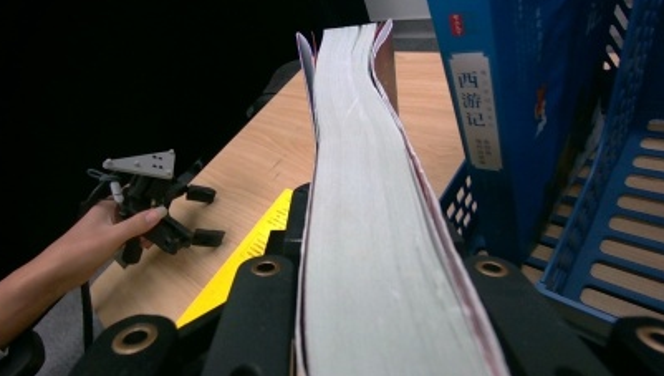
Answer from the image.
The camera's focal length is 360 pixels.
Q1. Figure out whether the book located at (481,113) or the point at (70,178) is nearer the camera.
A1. book located at (481,113)

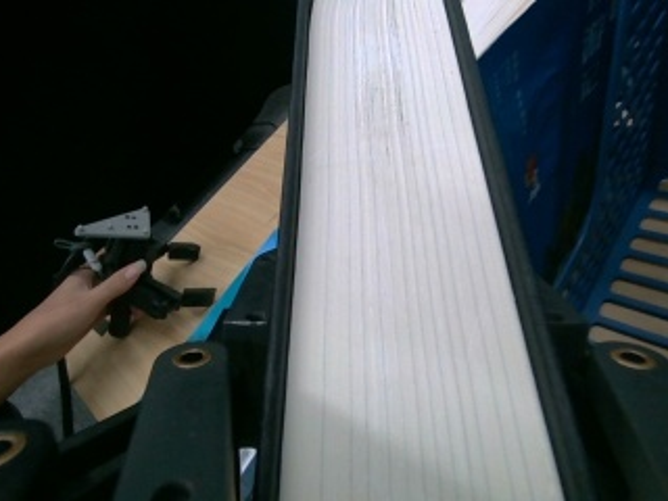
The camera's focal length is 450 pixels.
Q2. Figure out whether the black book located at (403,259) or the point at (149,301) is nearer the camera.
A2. black book located at (403,259)

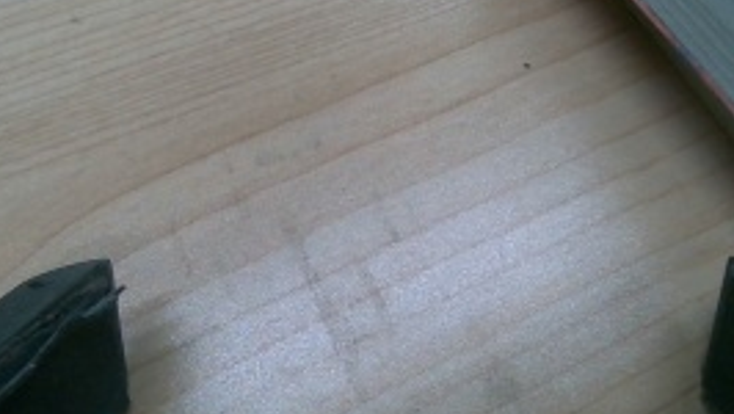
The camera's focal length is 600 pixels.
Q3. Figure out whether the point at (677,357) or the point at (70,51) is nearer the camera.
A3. point at (677,357)

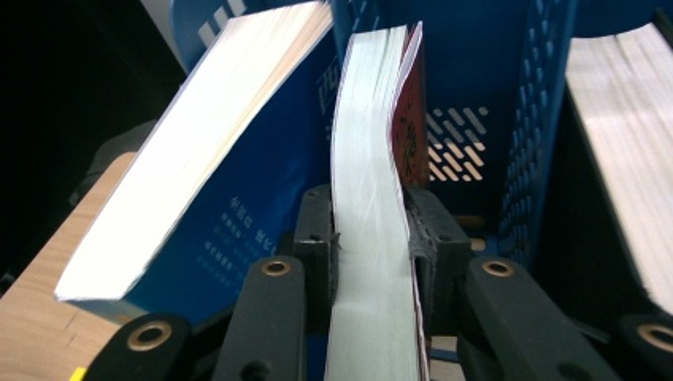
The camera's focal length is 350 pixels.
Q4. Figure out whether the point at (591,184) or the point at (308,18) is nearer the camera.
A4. point at (591,184)

